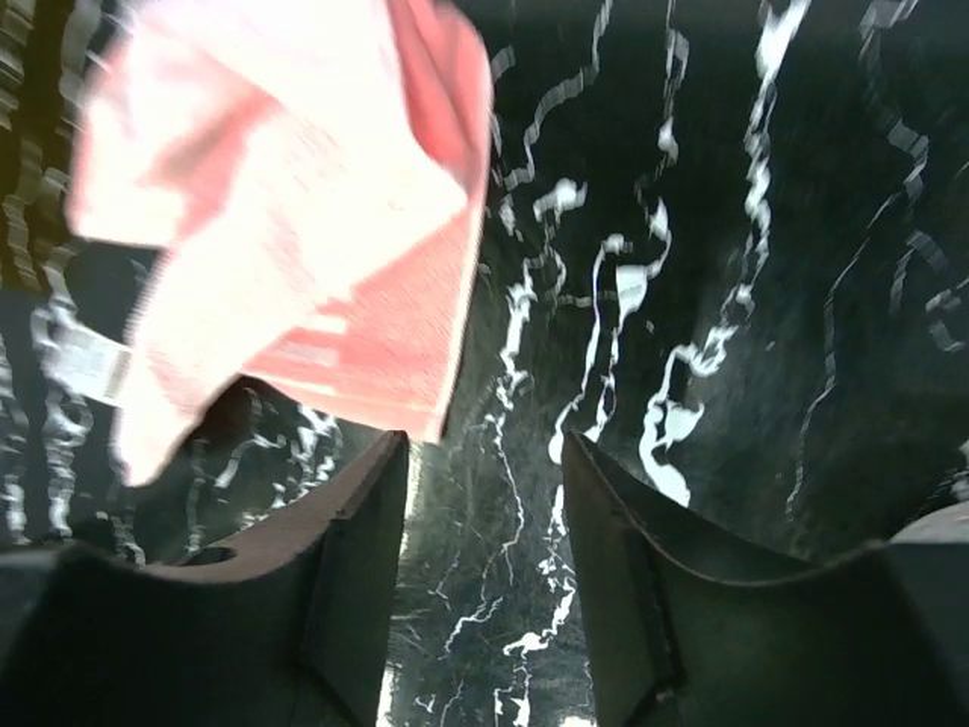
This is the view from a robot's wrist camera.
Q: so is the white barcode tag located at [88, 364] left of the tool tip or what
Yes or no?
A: Yes
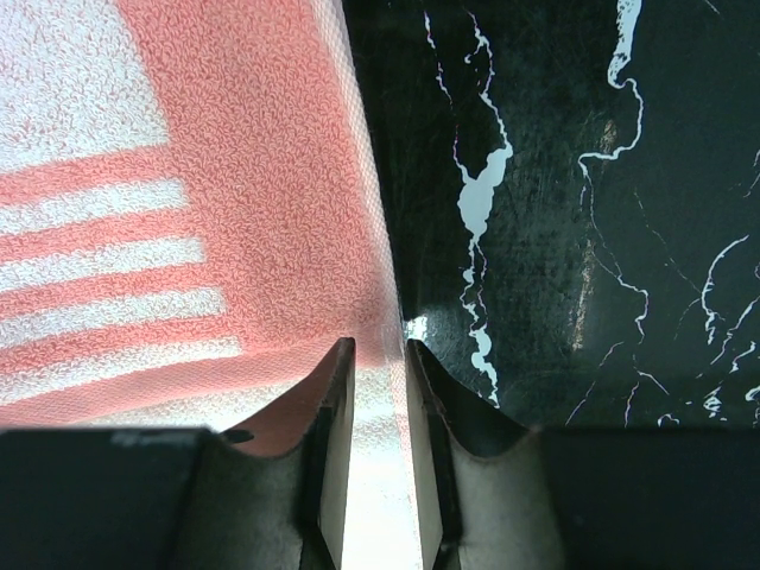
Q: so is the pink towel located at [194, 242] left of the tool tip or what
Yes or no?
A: Yes
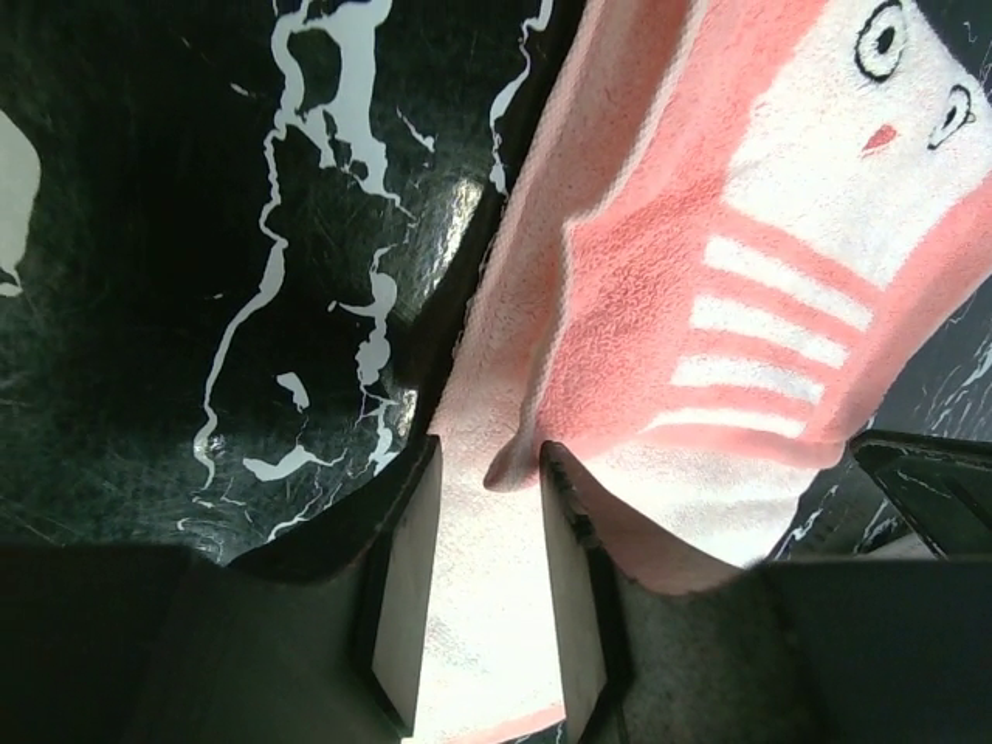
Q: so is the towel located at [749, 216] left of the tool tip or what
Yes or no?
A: No
